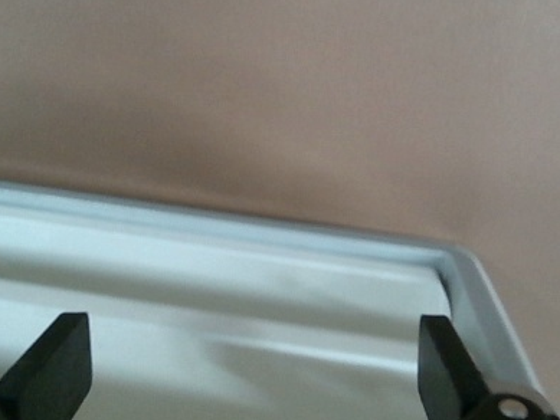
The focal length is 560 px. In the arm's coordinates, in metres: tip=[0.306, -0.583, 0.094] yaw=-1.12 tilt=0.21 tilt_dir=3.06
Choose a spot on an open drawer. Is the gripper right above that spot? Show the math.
Open drawer: pixel (183, 288)
Spot straight below the gripper: (291, 209)
Gap right in the image ~ -0.047 m
Gap up in the image ~ -0.029 m
Image right, in the arm's axes = (cos(yaw), sin(yaw)) = (cos(-1.12), sin(-1.12)) = (0.436, -0.900)
Image up, in the arm's axes = (-sin(yaw), cos(yaw)) = (0.900, 0.436)
Move = gap right * image right + gap up * image up = -0.047 * (0.436, -0.900) + (-0.029) * (0.900, 0.436) = (-0.047, 0.030) m
New position = tip + move = (0.306, -0.583) + (-0.047, 0.030) = (0.259, -0.553) m
Distance to move = sqrt((-0.047)**2 + 0.030**2) = 0.056 m
Lined up (within 0.02 m)? 0.056 >= 0.02, so no
